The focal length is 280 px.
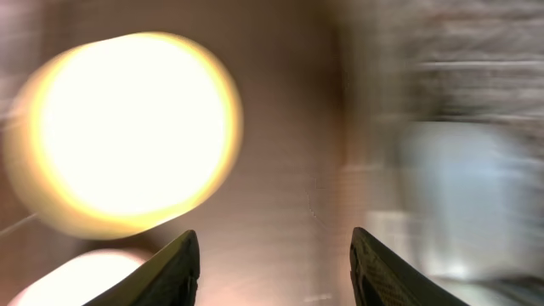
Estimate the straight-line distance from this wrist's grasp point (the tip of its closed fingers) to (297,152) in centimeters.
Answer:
19.1

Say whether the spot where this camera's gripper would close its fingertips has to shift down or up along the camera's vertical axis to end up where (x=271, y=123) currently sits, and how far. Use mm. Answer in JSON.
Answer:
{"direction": "up", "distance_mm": 63}

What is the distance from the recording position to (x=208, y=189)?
277mm

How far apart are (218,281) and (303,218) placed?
4.12 inches

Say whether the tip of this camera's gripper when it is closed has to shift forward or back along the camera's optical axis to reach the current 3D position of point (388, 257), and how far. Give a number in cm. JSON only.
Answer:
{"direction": "back", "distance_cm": 2.5}

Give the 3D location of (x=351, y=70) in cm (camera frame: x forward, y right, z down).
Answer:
(28.7, 8.6, -8.5)

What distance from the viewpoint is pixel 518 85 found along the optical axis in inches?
11.04

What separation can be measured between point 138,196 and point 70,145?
0.285 feet

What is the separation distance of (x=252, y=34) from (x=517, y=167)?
0.303 meters

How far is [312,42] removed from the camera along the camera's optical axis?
290mm

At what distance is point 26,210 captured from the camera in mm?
275

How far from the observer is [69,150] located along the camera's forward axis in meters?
0.275

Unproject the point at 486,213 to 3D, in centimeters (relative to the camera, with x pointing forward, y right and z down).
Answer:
(27.3, 21.7, 6.2)

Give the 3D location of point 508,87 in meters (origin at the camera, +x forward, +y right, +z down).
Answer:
(0.281, 0.246, -0.065)

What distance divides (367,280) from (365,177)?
0.218 metres

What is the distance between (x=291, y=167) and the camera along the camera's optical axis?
0.280m

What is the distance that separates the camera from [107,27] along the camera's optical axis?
11.40 inches

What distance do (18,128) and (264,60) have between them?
10.37 inches

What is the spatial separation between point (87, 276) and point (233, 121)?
199mm

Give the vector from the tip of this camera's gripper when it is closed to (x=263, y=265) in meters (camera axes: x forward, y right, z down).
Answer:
(0.177, -0.006, 0.078)

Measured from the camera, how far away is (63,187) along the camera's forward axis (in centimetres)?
27.2

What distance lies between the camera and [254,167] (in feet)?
0.917
